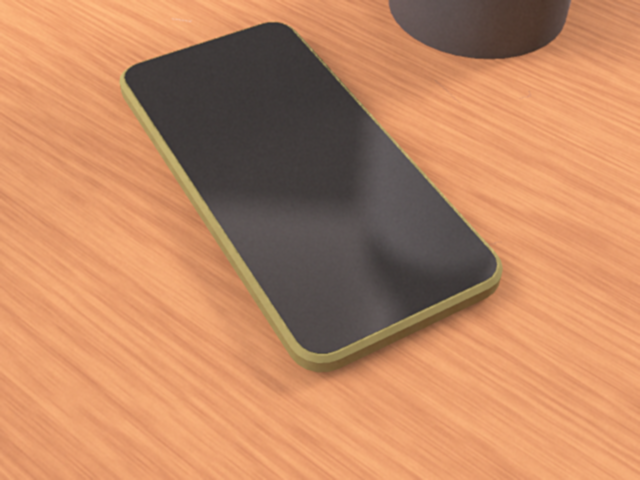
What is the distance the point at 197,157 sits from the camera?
0.309m

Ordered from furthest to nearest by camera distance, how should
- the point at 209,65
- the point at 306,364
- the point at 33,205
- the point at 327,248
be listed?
the point at 209,65
the point at 33,205
the point at 327,248
the point at 306,364

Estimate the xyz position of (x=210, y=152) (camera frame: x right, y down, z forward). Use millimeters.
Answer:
(-38, -30, 311)

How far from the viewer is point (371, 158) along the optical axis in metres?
0.310

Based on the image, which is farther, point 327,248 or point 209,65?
point 209,65

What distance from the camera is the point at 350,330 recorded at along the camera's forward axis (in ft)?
0.862

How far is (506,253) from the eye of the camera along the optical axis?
29.4cm

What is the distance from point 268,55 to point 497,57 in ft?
0.302

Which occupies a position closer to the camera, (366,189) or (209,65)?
(366,189)

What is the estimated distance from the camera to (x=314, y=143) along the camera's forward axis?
0.314 m

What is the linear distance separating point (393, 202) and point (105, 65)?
135 mm

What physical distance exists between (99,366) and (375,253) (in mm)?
90

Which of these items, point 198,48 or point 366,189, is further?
point 198,48

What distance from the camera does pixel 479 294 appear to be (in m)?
0.275

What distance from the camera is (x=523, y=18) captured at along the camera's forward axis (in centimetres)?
34.7

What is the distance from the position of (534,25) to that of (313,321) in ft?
0.538

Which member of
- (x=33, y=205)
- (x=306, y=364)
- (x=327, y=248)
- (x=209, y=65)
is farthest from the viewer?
(x=209, y=65)

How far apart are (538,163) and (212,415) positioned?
0.150 meters

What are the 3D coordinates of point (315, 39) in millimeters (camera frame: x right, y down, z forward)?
(-2, -82, 367)

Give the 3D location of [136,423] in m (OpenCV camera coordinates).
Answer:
(-0.051, 0.051, 0.251)

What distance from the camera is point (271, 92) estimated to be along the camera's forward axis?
332mm

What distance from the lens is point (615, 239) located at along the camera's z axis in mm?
299

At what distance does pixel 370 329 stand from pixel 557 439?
60 millimetres
